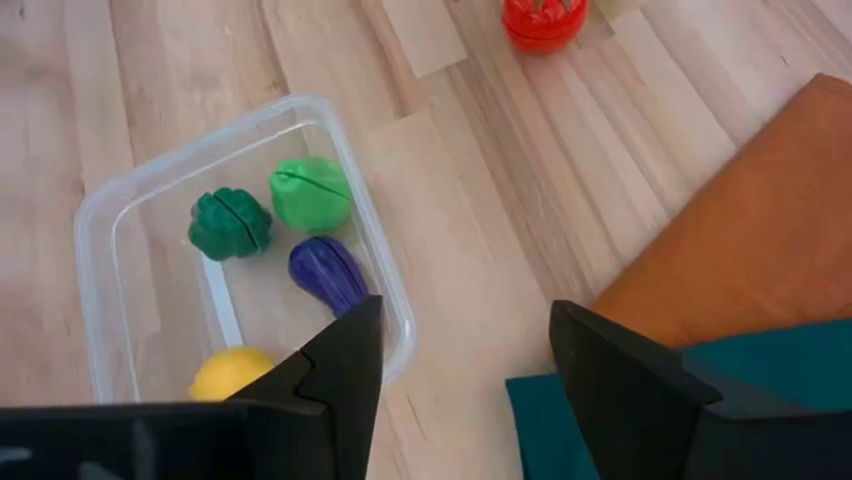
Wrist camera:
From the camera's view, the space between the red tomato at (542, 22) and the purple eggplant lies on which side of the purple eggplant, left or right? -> right
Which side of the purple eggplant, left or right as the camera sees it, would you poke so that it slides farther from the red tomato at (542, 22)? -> right
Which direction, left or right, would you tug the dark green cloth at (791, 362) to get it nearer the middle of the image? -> left
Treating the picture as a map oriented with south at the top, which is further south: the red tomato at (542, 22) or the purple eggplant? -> the red tomato
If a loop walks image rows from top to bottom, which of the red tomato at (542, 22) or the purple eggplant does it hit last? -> the purple eggplant
